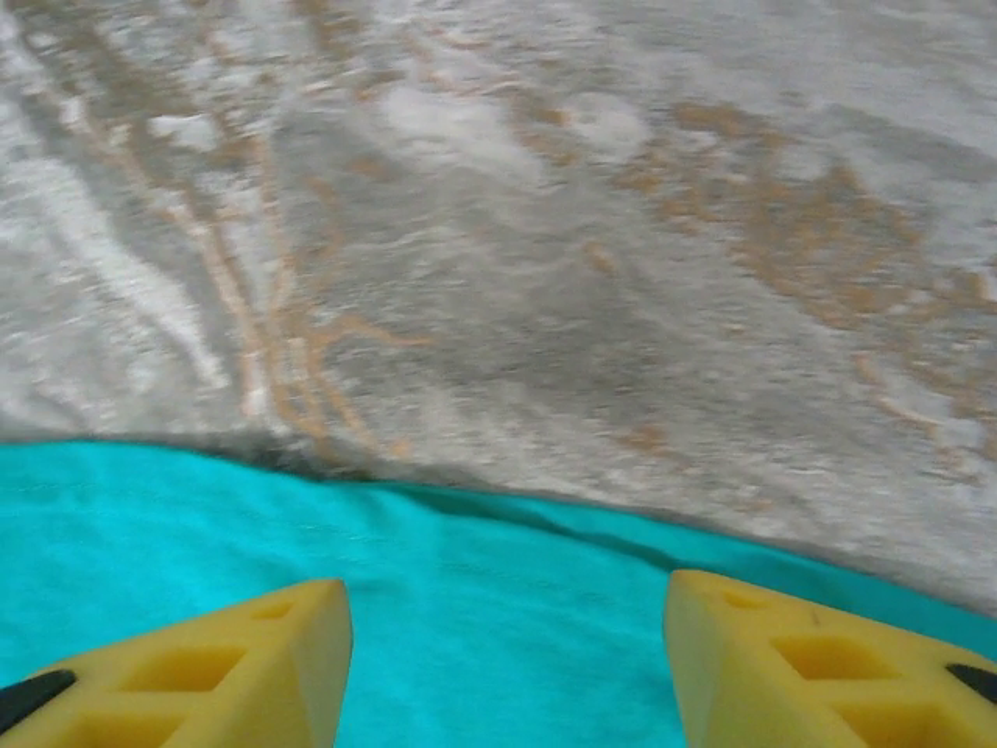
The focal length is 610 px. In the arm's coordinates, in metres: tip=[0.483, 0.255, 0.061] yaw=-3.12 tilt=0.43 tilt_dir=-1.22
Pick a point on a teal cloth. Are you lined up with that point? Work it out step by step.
Teal cloth: pixel (507, 611)
Spot straight below the gripper: (529, 539)
Gap right in the image ≈ -0.005 m
Gap up in the image ≈ -0.016 m
Image right, in the arm's axes = (cos(yaw), sin(yaw)) = (cos(-3.12), sin(-3.12)) = (-1.000, -0.022)
Image up, in the arm's axes = (-sin(yaw), cos(yaw)) = (0.022, -1.000)
Move = gap right × image right + gap up × image up = -0.005 × (-1.000, -0.022) + (-0.016) × (0.022, -1.000) = (0.005, 0.016) m
Target = tip + move = (0.483, 0.255) + (0.005, 0.016) = (0.488, 0.271) m
Length of the move = √(0.005² + 0.016²) = 0.017 m
Lined up (within 0.02 m)? 0.017 < 0.02, so yes
